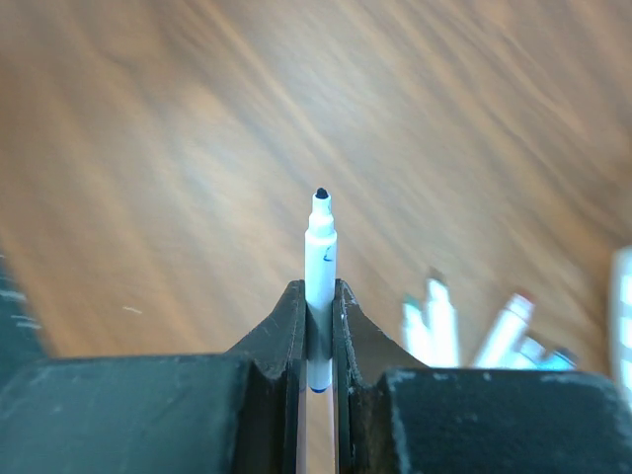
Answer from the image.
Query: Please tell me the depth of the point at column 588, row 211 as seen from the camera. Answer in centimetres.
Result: 22.9 centimetres
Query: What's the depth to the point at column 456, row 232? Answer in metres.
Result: 0.239 metres
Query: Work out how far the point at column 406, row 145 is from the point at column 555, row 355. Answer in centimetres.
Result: 15.3 centimetres
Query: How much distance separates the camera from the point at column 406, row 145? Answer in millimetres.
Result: 246 millimetres
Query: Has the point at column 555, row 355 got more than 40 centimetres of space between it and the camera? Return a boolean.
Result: false
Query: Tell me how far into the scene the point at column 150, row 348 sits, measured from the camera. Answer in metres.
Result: 0.263 metres
